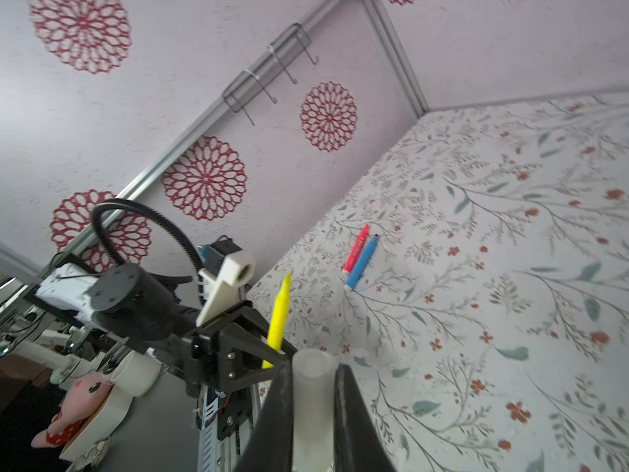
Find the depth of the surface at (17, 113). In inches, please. 21 in, roughly.
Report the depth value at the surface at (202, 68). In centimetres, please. That's 61 cm.
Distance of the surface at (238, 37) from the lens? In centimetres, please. I'd estimate 61 cm.
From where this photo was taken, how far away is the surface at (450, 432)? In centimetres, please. The surface at (450, 432) sits about 26 cm away.
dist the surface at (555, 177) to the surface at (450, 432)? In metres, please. Just about 0.34 m.
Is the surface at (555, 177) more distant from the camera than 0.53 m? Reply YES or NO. NO.
